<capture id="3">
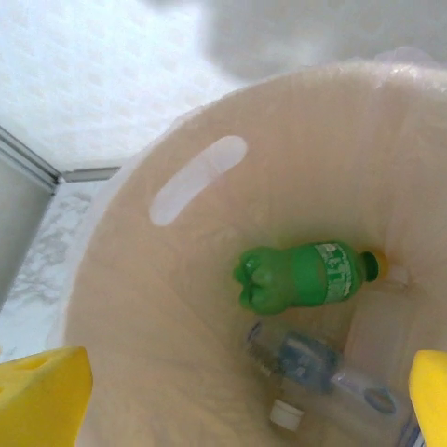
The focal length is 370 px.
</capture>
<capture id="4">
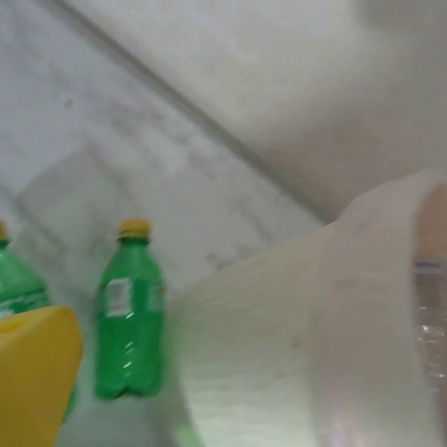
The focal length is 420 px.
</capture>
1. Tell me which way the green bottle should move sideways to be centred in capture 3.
left
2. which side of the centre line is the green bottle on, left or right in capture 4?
left
